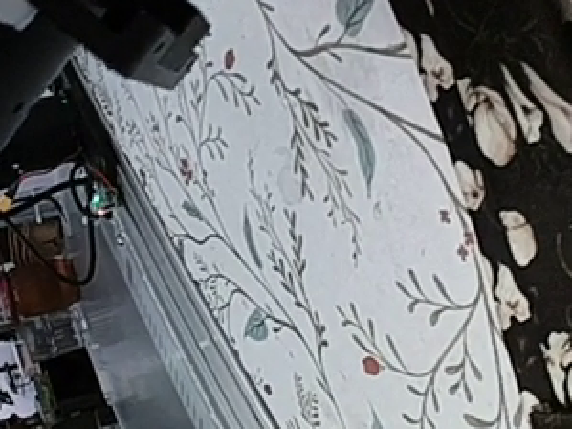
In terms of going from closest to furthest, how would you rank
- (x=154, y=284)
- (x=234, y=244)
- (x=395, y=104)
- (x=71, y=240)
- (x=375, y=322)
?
(x=395, y=104) < (x=375, y=322) < (x=234, y=244) < (x=154, y=284) < (x=71, y=240)

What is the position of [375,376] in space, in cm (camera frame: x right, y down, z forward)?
(3.1, 5.5, 21.7)

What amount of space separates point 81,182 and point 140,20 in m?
0.496

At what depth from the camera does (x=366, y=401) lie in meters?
0.226

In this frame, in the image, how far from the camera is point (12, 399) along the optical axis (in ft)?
12.487

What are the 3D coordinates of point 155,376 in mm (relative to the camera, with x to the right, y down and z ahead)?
(-106, 136, 528)

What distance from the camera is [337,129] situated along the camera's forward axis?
0.662ft

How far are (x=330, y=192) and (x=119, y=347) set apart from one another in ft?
1.718

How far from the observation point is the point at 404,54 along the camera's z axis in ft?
0.537

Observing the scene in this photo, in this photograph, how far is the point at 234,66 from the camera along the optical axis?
0.259 meters

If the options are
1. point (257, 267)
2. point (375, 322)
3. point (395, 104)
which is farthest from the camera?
point (257, 267)

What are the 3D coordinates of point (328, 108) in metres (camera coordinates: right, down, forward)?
(0.013, -0.033, 0.204)

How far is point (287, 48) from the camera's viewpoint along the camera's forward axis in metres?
0.216

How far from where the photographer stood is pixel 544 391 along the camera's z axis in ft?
0.439

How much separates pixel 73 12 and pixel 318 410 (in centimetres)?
19.8

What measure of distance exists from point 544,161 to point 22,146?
490mm

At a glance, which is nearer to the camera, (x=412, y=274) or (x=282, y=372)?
(x=412, y=274)

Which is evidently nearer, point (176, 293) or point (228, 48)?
point (228, 48)

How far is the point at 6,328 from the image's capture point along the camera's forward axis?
0.836 meters

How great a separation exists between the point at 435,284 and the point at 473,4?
8.1 cm

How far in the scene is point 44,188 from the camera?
1.785ft

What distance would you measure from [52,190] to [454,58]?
0.527 metres

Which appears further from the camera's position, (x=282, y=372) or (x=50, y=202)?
(x=50, y=202)
